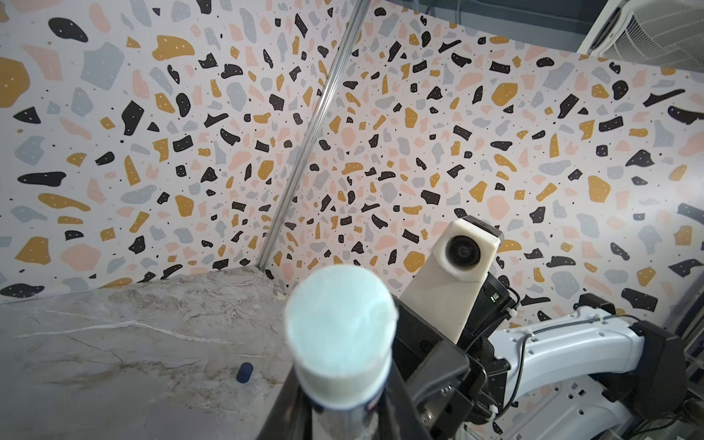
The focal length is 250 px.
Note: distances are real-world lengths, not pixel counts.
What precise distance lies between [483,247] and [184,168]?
0.65m

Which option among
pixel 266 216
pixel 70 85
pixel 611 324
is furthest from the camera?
pixel 266 216

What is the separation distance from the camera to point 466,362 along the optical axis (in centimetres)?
15.6

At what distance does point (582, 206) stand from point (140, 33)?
97.6 centimetres

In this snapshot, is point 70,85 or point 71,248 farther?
point 71,248

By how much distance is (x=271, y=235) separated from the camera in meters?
0.92

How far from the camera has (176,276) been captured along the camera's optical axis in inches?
26.85

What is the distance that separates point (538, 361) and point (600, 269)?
0.48 meters

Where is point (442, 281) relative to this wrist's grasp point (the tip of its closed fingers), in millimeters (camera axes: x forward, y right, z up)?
(92, 73, 16)

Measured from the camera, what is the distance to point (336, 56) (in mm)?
805

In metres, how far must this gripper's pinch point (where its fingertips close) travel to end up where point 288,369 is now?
0.54

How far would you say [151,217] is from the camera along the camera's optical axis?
569mm

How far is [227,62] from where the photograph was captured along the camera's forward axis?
0.55m

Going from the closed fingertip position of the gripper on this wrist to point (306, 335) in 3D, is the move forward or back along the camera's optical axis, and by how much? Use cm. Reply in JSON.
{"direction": "back", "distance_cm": 4.3}

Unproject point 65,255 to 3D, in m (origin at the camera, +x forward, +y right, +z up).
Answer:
(0.471, -0.538, -0.041)

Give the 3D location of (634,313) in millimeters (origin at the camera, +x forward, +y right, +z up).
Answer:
(549, 643, -169)

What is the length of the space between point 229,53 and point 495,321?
684mm

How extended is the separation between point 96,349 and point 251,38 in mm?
656

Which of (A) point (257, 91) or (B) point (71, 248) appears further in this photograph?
(A) point (257, 91)

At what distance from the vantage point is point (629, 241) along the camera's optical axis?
55.8 centimetres

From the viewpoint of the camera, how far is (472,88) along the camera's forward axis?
70.0cm

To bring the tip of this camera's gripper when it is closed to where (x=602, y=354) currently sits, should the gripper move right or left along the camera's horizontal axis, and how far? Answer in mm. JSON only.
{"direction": "right", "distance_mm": 304}

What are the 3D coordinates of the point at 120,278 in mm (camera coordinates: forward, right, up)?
(568, -522, -100)

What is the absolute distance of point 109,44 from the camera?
1.312 feet

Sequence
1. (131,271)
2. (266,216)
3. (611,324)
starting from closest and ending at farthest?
(611,324) → (131,271) → (266,216)

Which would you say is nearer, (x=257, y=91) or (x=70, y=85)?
(x=70, y=85)

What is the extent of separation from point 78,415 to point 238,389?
213mm
